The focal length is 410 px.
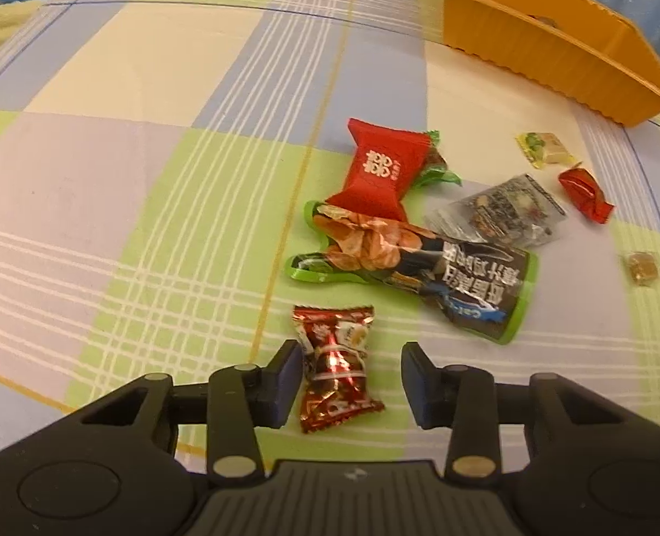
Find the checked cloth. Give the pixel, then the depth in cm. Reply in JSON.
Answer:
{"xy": [147, 178], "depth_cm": 21.2}

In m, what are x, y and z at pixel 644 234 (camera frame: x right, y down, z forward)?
(0.244, -0.024, 0.249)

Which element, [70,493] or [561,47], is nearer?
[70,493]

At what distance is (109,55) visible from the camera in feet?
0.873

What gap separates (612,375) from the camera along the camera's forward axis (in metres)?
0.188

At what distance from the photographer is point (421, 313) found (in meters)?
0.193

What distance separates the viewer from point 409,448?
16.2 centimetres

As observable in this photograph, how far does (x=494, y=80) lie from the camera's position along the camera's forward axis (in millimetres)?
311

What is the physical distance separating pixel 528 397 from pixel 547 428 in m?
0.020

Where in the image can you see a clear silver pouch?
(503, 208)

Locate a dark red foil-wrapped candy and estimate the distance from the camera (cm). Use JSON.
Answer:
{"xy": [338, 370], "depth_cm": 15.6}

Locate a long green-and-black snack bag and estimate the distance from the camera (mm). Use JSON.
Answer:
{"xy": [420, 277], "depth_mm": 176}

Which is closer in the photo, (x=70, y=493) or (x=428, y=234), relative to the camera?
(x=70, y=493)

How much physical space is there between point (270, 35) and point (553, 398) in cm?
32.6

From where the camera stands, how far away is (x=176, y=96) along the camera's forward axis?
248 millimetres

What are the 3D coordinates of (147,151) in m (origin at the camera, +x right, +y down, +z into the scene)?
(-0.110, -0.068, 0.222)

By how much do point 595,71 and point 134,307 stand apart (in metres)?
0.384

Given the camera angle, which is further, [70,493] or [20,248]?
[20,248]

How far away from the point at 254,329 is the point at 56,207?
0.138 metres

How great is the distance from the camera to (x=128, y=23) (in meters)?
0.291

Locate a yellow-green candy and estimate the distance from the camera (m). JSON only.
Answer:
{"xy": [544, 148], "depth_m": 0.259}

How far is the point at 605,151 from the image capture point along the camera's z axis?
0.960ft

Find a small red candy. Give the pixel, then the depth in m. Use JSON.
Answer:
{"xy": [585, 192], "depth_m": 0.237}
